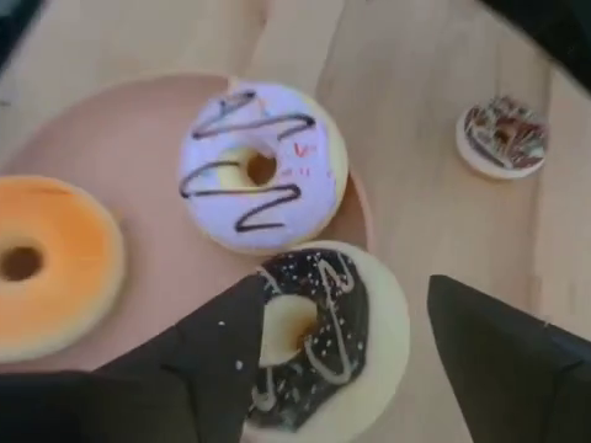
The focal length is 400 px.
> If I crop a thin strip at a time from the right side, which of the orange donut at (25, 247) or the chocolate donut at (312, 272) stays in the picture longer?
The orange donut
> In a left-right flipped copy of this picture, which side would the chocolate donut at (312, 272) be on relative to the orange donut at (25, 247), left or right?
Left
